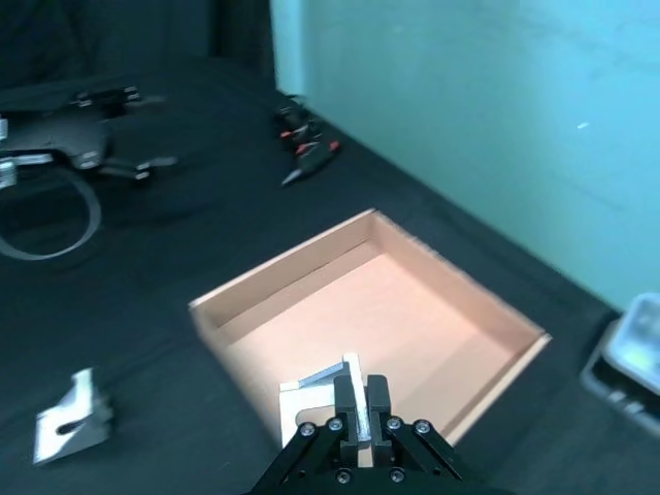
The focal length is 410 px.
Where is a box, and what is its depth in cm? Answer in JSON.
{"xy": [363, 289], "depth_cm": 39.1}
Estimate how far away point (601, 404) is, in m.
0.32
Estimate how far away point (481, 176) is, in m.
0.78
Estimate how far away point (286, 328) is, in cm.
35.2
